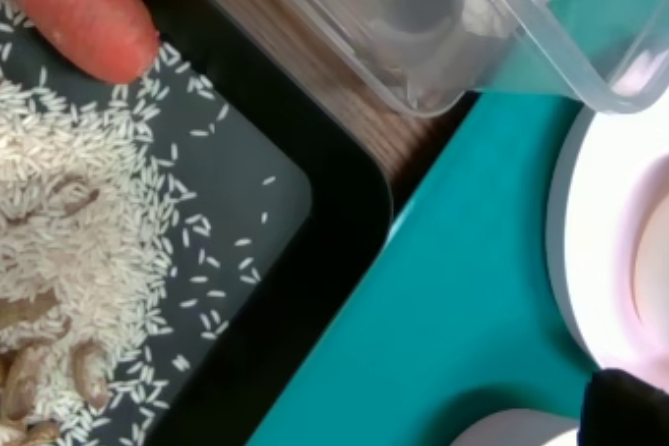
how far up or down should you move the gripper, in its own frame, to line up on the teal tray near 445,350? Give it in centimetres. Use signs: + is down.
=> 12.8
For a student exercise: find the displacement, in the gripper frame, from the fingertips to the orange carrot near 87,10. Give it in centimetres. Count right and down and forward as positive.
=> [-5.6, -3.0, 11.9]
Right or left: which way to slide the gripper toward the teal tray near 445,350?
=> right
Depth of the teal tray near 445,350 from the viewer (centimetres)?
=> 28.7
